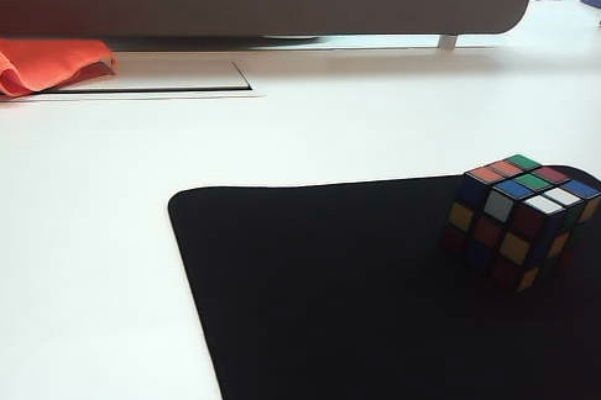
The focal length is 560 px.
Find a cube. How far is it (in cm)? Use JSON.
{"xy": [520, 212], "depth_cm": 32.4}
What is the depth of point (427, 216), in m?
0.412
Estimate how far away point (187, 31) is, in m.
0.693
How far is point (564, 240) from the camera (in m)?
0.339
